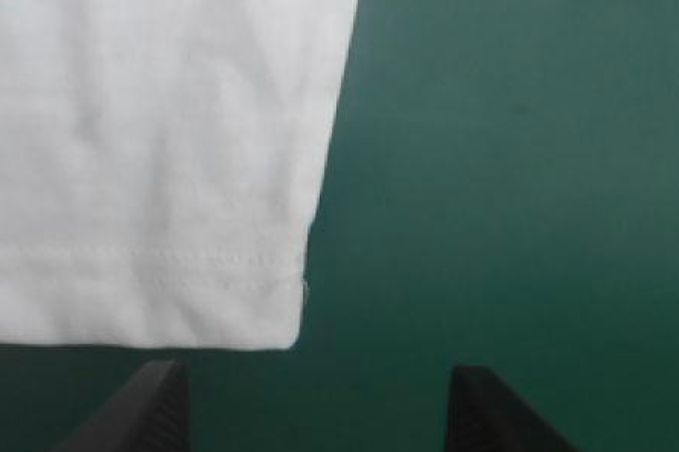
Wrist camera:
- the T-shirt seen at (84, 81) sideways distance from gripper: left 5 centimetres
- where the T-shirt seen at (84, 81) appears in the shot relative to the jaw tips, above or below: above
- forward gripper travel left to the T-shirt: 6 centimetres
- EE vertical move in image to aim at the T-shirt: up
